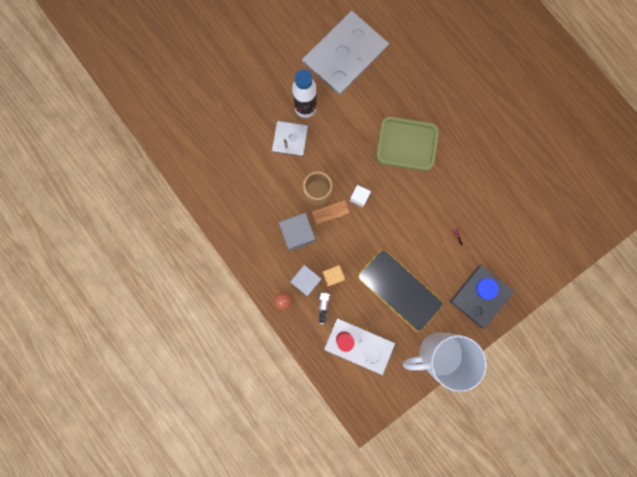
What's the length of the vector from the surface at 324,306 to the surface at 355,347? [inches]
4 inches
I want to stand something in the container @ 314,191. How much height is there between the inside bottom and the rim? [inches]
2 inches
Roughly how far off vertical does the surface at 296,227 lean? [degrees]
90°
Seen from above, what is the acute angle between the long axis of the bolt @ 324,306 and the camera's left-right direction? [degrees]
84°
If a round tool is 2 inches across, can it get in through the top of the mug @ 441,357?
yes
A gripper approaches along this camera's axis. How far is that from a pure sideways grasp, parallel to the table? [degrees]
83°
